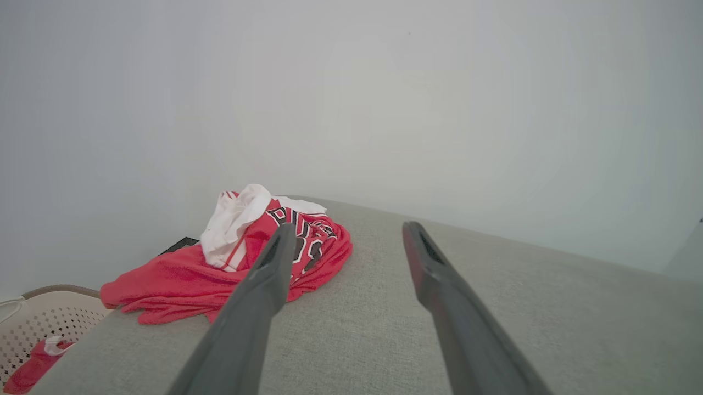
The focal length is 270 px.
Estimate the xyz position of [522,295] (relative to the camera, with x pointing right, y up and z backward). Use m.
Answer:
(0.220, -0.133, -0.337)

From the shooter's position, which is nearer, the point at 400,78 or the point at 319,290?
the point at 319,290

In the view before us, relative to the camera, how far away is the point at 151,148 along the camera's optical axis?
2.330 ft

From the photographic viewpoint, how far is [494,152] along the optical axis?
2.009 ft

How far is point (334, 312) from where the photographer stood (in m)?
0.29

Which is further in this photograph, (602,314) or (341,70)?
(341,70)

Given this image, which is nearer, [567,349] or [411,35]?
[567,349]

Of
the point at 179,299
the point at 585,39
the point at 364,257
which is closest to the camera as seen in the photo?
the point at 179,299

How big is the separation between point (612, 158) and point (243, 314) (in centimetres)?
81.2

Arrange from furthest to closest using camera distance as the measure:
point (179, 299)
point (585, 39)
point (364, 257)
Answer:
point (585, 39) → point (364, 257) → point (179, 299)

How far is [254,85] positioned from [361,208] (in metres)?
0.40

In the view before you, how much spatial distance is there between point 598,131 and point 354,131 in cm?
53.8

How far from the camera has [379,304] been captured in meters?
0.30

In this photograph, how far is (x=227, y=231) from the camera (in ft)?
1.02

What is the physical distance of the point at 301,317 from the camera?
280 millimetres

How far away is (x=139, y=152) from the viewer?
2.230ft

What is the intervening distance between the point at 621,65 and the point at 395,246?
0.61 m

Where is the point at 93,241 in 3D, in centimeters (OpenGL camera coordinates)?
(-60.0, -11.9, -61.1)

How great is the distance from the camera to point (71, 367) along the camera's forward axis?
224 millimetres

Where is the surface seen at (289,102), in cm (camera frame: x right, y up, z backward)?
(-14.3, 21.3, -64.9)

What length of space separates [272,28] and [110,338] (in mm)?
618

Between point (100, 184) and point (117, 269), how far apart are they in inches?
9.75

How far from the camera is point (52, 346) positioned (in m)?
0.50
